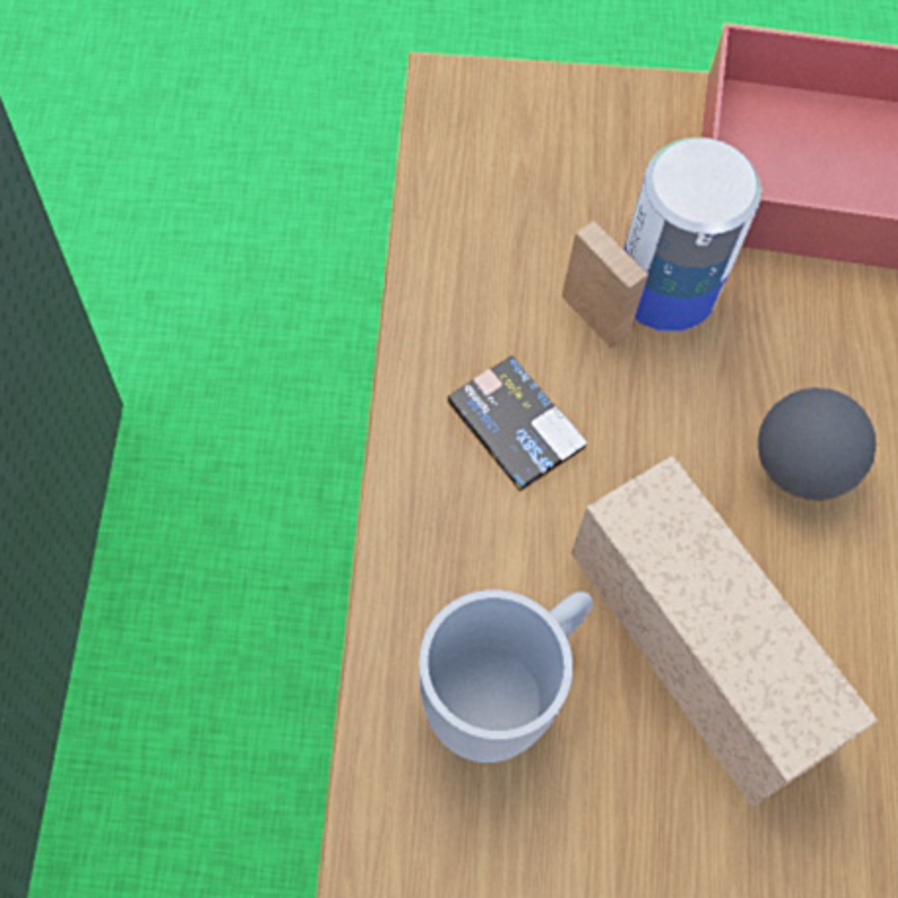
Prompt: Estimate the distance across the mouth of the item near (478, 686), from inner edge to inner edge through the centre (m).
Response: 0.070

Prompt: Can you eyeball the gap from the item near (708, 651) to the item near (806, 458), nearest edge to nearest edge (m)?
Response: 0.060

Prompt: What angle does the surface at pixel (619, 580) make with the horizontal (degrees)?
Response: 90

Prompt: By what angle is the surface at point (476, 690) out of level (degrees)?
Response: 0

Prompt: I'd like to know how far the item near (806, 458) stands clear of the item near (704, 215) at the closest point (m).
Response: 0.078

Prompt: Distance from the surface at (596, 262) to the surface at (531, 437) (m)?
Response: 0.113

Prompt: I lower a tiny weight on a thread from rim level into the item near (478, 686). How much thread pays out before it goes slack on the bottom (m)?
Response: 0.081

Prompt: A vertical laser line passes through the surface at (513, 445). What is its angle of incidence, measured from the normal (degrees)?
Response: 0

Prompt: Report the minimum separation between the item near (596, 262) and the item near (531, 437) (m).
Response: 0.056

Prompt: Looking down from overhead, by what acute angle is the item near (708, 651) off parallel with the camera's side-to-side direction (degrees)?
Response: 57

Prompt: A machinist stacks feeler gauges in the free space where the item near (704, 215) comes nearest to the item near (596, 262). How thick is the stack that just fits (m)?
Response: 0.009

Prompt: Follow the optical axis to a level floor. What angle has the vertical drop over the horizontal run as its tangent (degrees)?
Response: 66

